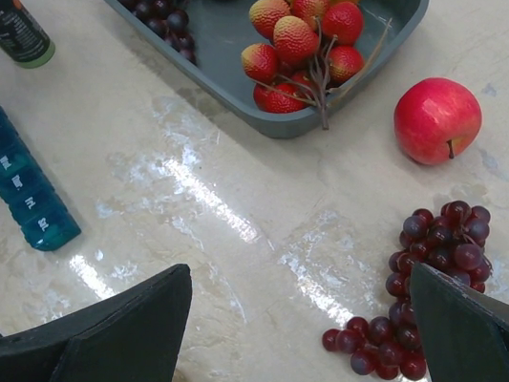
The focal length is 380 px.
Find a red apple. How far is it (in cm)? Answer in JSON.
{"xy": [436, 115], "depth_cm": 33.1}
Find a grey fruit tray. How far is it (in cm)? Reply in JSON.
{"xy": [221, 27], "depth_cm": 45.0}
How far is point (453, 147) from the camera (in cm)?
35.2
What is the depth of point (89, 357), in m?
0.078
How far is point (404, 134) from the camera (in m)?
0.355
